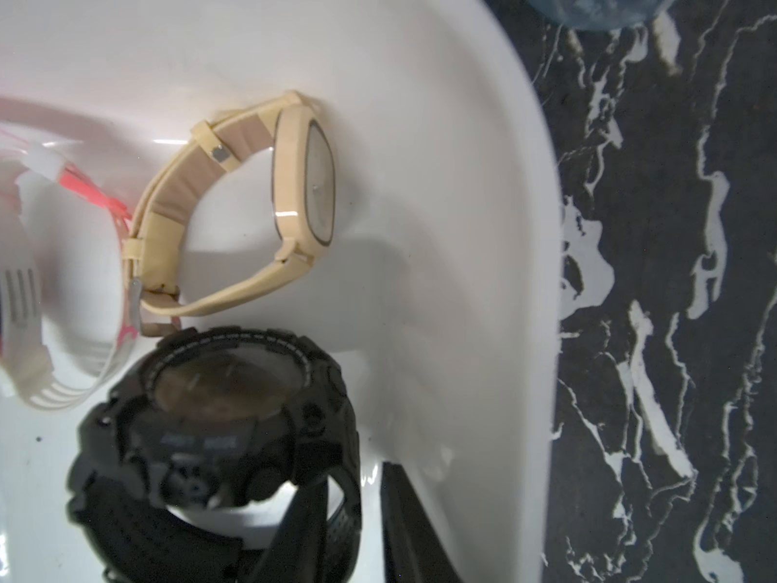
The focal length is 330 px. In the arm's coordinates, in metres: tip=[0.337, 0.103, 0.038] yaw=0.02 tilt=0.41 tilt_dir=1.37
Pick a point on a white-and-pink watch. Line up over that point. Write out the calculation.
White-and-pink watch: at (4, 312)
Going straight down, the gripper lands at: (365, 437)
Offset right in the picture ~ -0.103 m
Offset up in the picture ~ 0.046 m
Picture right, in the arm's axes = (cos(yaw), sin(yaw)) = (cos(0.02), sin(0.02)) = (1.000, 0.020)
Picture up, in the arm's axes = (-sin(yaw), cos(yaw)) = (-0.020, 1.000)
Move = offset right * picture right + offset up * picture up = -0.103 * (1.000, 0.020) + 0.046 * (-0.020, 1.000) = (-0.104, 0.044) m
Goal = tip + move = (0.337, 0.103) + (-0.104, 0.044) = (0.233, 0.147) m
Distance to move = sqrt((-0.104)**2 + 0.044**2) = 0.113 m
Lined up before moving (within 0.02 m)? 0.113 >= 0.02, so no
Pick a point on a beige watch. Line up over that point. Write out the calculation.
Beige watch: at (303, 181)
Going straight down, the gripper lands at: (365, 437)
Offset right in the picture ~ -0.019 m
Offset up in the picture ~ 0.076 m
Picture right, in the arm's axes = (cos(yaw), sin(yaw)) = (cos(0.02), sin(0.02)) = (1.000, 0.020)
Picture up, in the arm's axes = (-sin(yaw), cos(yaw)) = (-0.020, 1.000)
Move = offset right * picture right + offset up * picture up = -0.019 * (1.000, 0.020) + 0.076 * (-0.020, 1.000) = (-0.021, 0.076) m
Goal = tip + move = (0.337, 0.103) + (-0.021, 0.076) = (0.316, 0.179) m
Distance to move = sqrt((-0.021)**2 + 0.076**2) = 0.079 m
Lined up before moving (within 0.02 m)? 0.079 >= 0.02, so no
